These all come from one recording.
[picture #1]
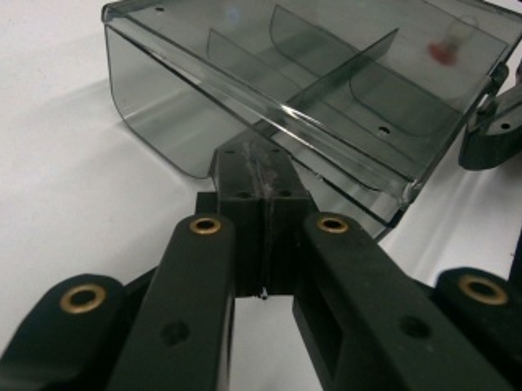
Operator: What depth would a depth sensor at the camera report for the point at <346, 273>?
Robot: 64mm.
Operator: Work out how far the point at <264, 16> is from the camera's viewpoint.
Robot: 214mm.
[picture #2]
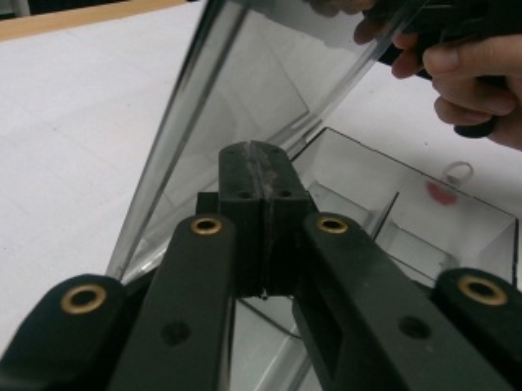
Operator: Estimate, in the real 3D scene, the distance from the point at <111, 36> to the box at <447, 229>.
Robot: 382mm.
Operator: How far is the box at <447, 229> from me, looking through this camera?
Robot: 238mm.
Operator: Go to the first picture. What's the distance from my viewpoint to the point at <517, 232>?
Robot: 189mm.
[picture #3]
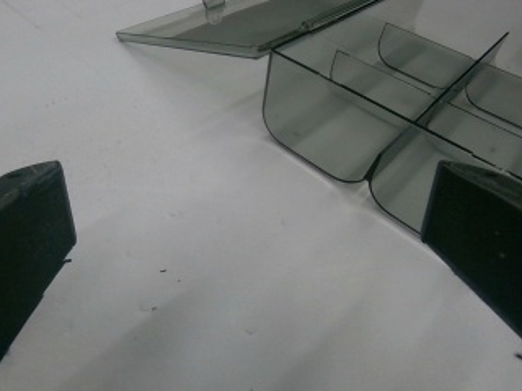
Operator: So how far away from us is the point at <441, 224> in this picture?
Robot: 72mm.
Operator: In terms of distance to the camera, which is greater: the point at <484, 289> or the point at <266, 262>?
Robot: The point at <266, 262>.
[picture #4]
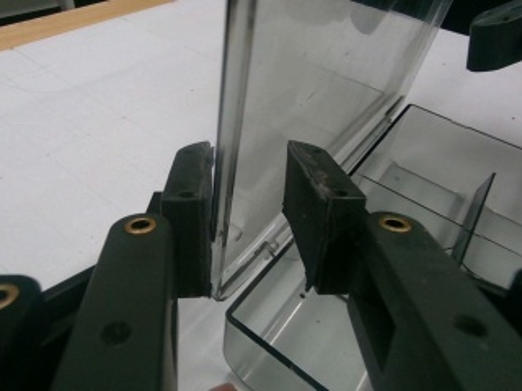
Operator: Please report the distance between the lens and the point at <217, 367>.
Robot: 144mm.
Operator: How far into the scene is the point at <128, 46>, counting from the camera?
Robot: 332mm.
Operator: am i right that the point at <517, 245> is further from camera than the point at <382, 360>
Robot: Yes.
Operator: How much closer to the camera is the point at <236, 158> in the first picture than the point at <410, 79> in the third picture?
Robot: 142mm.
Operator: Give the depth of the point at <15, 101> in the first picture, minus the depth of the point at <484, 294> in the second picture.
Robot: 83mm.
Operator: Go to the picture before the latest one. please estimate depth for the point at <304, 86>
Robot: 150mm.
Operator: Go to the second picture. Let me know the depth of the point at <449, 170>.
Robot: 319mm.
